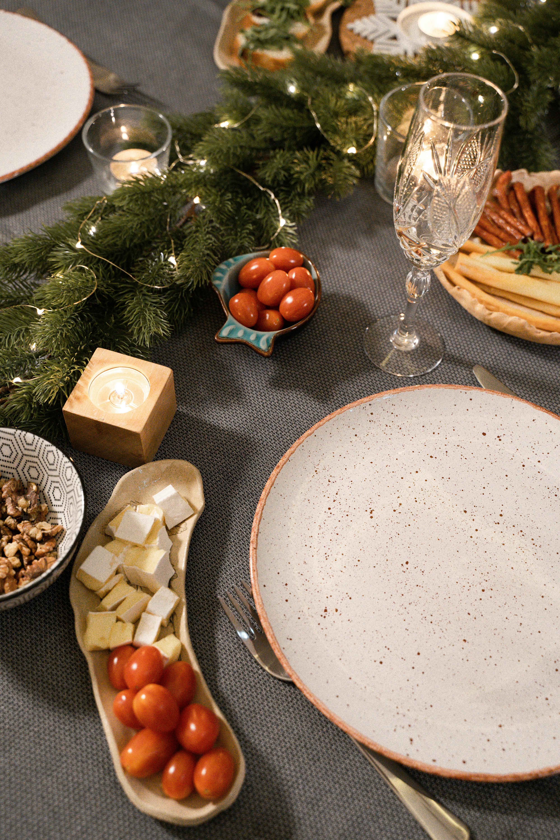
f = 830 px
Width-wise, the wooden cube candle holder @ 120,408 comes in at 2.7 in.
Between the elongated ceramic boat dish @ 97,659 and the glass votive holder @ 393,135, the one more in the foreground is the elongated ceramic boat dish.
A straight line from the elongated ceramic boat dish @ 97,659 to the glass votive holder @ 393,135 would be 18.6 in long.
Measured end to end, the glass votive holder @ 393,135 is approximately 3.8 in.
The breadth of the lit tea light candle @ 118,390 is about 1.7 in.
